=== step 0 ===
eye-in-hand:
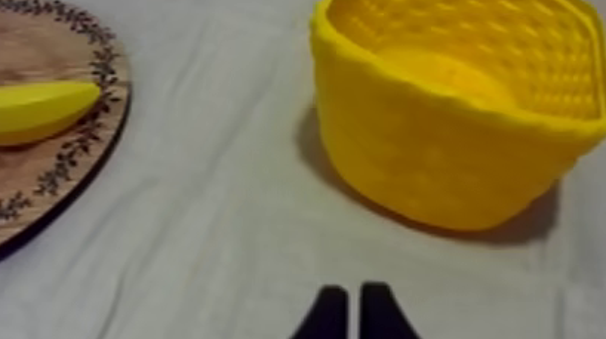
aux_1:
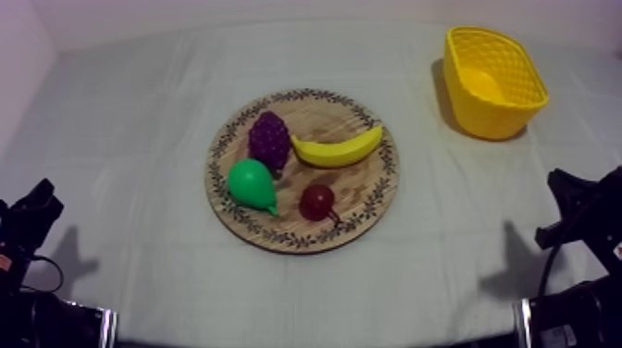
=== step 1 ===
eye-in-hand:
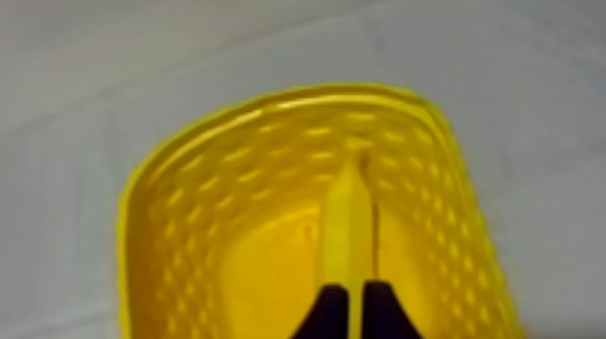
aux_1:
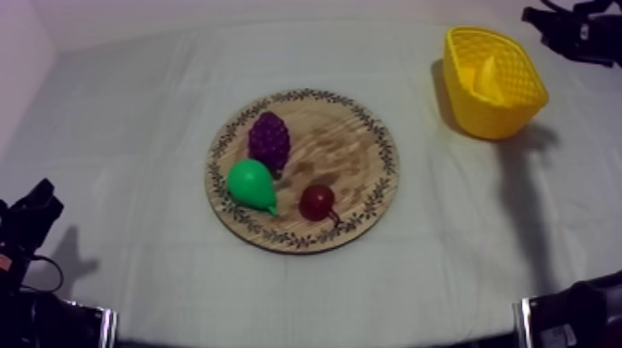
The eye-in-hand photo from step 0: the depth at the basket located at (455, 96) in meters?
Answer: roughly 0.268m
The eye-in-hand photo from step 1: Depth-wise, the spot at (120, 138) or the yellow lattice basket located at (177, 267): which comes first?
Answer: the yellow lattice basket located at (177, 267)
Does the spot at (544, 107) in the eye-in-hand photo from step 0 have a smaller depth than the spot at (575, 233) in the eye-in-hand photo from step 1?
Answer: nope
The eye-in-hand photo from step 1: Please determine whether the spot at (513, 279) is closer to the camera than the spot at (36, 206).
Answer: yep
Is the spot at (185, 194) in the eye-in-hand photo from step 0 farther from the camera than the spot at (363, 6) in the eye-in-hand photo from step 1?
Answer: nope
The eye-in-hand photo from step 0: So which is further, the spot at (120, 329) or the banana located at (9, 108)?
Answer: the banana located at (9, 108)
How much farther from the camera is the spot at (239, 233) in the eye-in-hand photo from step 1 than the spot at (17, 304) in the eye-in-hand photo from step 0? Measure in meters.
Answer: 0.106m
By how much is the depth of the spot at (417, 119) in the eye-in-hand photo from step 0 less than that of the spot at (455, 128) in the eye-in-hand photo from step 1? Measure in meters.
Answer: 0.117m
